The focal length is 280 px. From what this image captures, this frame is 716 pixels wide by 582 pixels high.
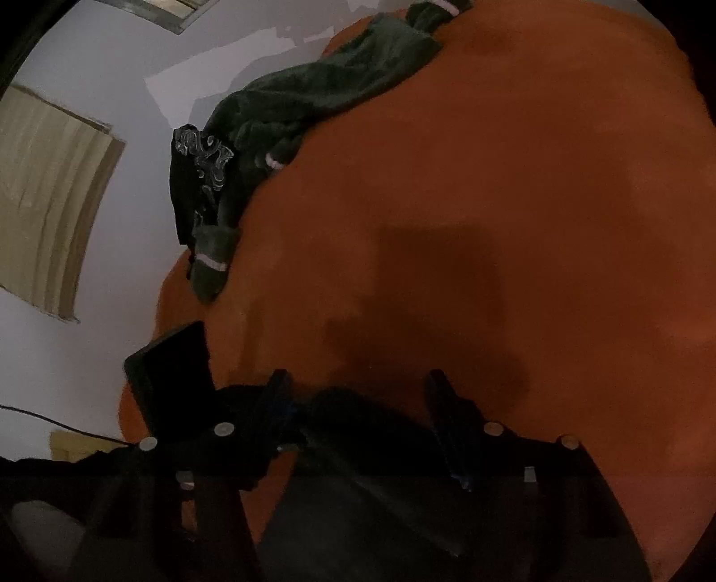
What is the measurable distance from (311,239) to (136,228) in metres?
0.637

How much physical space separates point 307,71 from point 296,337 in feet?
1.234

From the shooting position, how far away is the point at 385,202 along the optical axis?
237 millimetres

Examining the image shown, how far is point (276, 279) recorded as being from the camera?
0.307 meters

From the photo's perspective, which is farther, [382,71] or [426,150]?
[382,71]

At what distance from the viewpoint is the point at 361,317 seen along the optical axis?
21.4 cm

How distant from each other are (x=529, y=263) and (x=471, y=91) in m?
0.208

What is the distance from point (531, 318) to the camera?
0.450ft

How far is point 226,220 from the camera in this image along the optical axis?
0.399 meters

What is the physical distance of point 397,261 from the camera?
21.0 cm

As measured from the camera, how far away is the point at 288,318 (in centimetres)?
27.3

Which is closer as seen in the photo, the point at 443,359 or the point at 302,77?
the point at 443,359

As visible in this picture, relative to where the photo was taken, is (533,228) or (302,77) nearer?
(533,228)

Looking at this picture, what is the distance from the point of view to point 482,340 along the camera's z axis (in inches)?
6.00

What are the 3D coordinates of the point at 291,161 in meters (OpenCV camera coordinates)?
(-0.102, -0.216, 0.383)

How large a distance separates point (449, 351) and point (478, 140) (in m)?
0.177

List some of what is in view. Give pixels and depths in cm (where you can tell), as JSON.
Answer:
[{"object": "orange cover", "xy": [492, 179], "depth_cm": 17.5}, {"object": "curtained window", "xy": [49, 202]}, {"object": "black patterned cloth", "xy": [197, 179], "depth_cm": 37.2}]

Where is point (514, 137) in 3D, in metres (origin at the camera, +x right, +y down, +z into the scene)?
(0.129, -0.133, 0.170)
